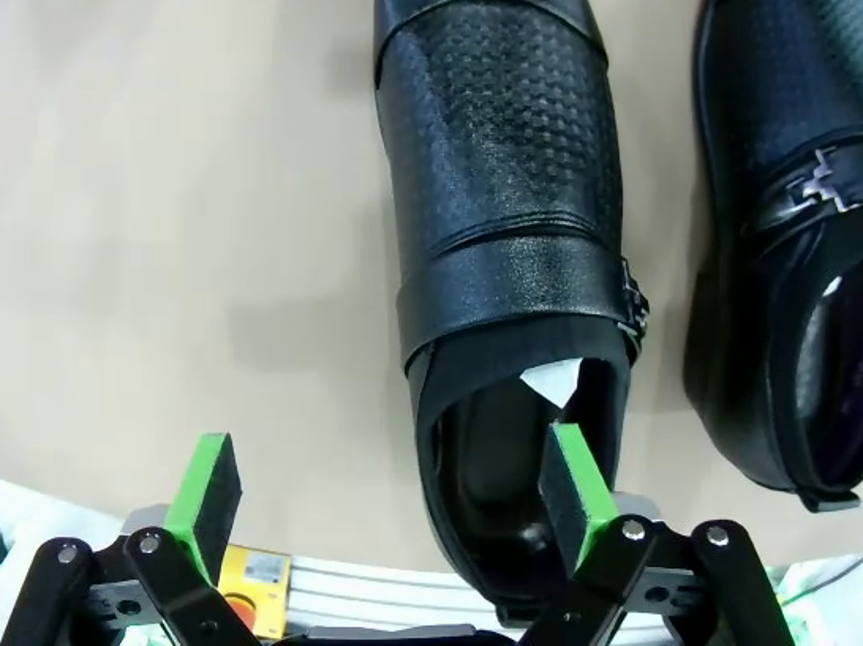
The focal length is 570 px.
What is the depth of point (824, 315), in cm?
18.7
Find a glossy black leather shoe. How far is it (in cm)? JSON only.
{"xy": [493, 93], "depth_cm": 16.3}
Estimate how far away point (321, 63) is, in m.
0.21
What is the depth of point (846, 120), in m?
0.14
